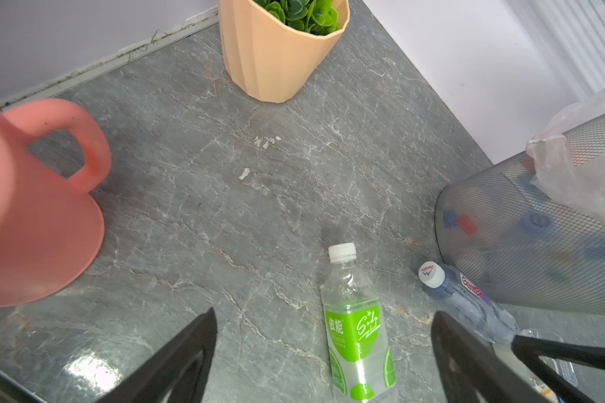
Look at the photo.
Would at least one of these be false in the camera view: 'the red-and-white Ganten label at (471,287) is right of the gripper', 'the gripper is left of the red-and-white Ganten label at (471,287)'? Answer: no
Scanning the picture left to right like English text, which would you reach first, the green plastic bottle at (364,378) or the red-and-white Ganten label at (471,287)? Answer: the green plastic bottle
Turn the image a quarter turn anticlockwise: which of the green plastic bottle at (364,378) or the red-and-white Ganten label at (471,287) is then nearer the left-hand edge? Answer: the red-and-white Ganten label
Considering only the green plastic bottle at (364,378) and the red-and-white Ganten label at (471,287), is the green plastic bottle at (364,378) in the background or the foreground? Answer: the foreground
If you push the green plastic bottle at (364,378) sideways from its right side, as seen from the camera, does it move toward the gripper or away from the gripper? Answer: toward the gripper
